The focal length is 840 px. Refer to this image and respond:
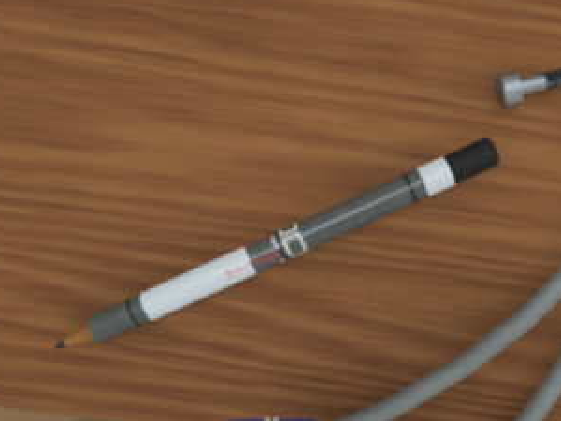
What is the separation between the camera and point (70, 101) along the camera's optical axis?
24.0 cm

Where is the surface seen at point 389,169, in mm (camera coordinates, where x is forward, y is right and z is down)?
(248, 32, -12)

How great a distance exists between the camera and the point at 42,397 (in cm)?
26.1

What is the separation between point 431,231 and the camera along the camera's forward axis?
25.3 centimetres

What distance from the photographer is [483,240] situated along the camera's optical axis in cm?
25.4

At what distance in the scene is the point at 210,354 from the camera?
0.260 meters

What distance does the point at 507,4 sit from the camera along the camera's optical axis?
239mm

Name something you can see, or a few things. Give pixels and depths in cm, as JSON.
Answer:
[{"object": "pen", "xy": [287, 244], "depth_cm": 24.3}, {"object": "bolt", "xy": [533, 83], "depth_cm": 23.7}]

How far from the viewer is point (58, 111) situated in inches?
9.48

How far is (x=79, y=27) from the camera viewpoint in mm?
236
